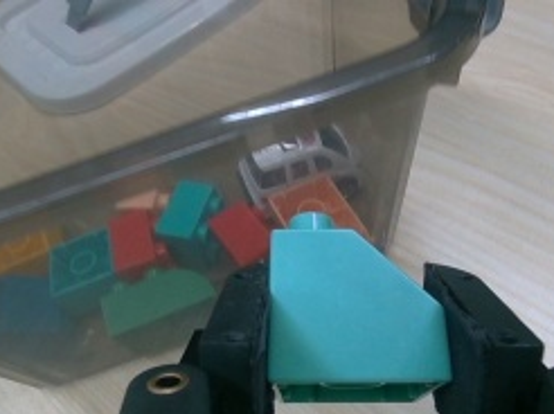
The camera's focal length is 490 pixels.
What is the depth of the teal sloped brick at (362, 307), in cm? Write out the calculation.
Physical span ≈ 3.2 cm
Edge pixels: (271, 307), (442, 307)
Span in pixels = 442 − 271 = 171 px
Distance = focal length × physical span ÷ span in pixels = 490 × 3.2 ÷ 171 = 9.2 cm
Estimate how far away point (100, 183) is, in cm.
11.6
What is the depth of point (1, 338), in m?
0.17
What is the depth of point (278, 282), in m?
0.10
